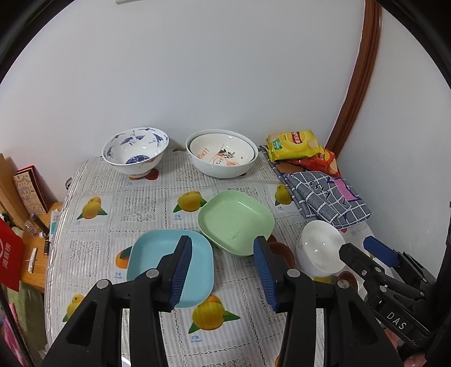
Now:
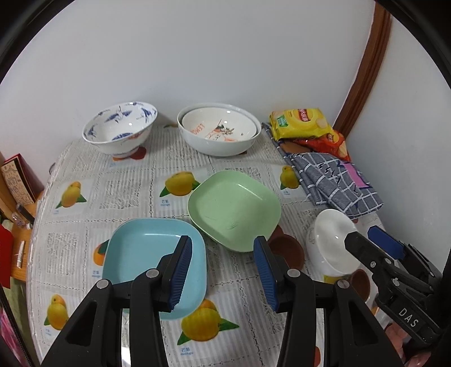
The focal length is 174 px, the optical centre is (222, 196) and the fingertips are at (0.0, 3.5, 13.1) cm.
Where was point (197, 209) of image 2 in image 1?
[205, 223]
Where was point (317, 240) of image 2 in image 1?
[305, 246]
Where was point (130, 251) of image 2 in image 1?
[150, 256]
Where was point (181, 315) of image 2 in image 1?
[192, 307]
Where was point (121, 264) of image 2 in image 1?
[141, 267]
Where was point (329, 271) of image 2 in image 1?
[317, 272]
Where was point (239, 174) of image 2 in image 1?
[239, 193]
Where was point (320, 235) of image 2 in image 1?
[308, 242]
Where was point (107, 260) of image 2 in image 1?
[131, 264]
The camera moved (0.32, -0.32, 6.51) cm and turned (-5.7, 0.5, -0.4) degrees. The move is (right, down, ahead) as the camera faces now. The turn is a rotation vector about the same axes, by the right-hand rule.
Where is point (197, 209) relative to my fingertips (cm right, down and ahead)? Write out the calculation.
Same point in image 1: (205, 223)
Lens distortion: small
Without the rotation = (205, 223) rotated by (5.7, -0.5, 0.4) degrees = (204, 205)
Parallax in x = 204 - 197 = 7 px, too small to triangulate
Depth: about 29.3 cm
Right of the camera = (x - centre x) * depth / focal length = (197 - 222) * 29.3 / 174 = -4.2 cm
Down from the camera = (y - centre y) * depth / focal length = (209 - 196) * 29.3 / 174 = 2.2 cm
From the fingertips = (right, down, depth) - fingertips = (-4.2, 2.2, 29.3) - (0.0, 3.5, 13.1) = (-4.2, -1.3, 16.2) cm
Would the fingertips close on that exact spot? no
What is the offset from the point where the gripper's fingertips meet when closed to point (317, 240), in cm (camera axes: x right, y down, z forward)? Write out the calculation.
Same point in image 1: (305, 246)
Lens distortion: too large to triangulate
Depth: about 22.8 cm
Right of the camera: about 14.3 cm
Down from the camera: about 6.6 cm
From the fingertips = (right, down, depth) - fingertips = (14.3, 6.6, 22.8) - (0.0, 3.5, 13.1) = (14.3, 3.1, 9.7) cm
Would the fingertips close on that exact spot? no
